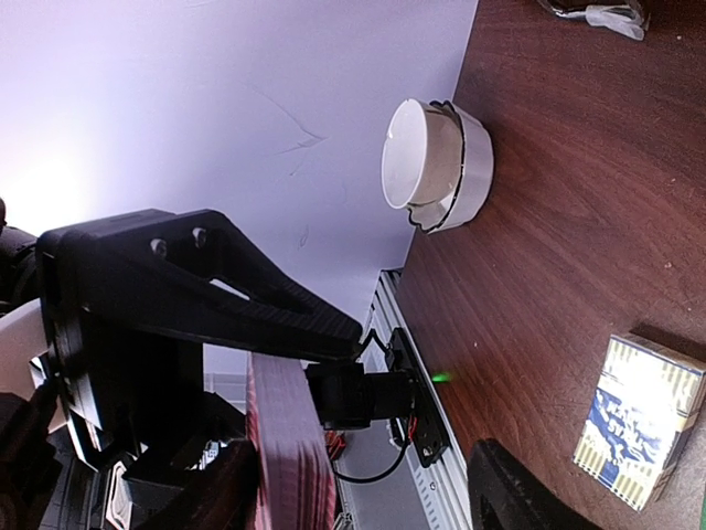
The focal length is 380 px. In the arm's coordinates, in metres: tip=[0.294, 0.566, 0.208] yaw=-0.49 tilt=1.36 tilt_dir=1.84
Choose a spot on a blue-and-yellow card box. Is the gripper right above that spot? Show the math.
Blue-and-yellow card box: pixel (648, 400)
Going straight down, the gripper lands at: (673, 397)
Gap right in the image ≈ -0.017 m
Gap up in the image ≈ 0.000 m
Image right, in the arm's axes = (cos(yaw), sin(yaw)) = (cos(-0.49), sin(-0.49)) = (0.882, -0.471)
Image up, in the arm's axes = (-sin(yaw), cos(yaw)) = (0.471, 0.882)
Move = gap right × image right + gap up × image up = -0.017 × (0.882, -0.471) + 0.000 × (0.471, 0.882) = (-0.015, 0.008) m
Goal = tip + move = (0.294, 0.566) + (-0.015, 0.008) = (0.279, 0.574) m
Distance to move = √((-0.015)² + 0.008²) = 0.017 m
Lined up (within 0.02 m)? 0.017 < 0.02, so yes
